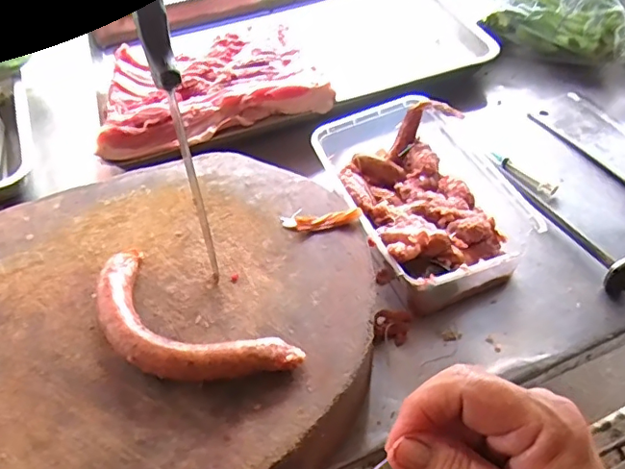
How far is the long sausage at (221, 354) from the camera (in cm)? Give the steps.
Opposite edges: (108, 259), (291, 369)
True span: about 17.7 cm
Apparent span = sqrt((291 - 108)^2 + (369 - 259)^2) = 214 px
Focal length: about 540 px
Depth = focal length * true span / apparent span = 540 * 17.7 / 214 = 44.7 cm
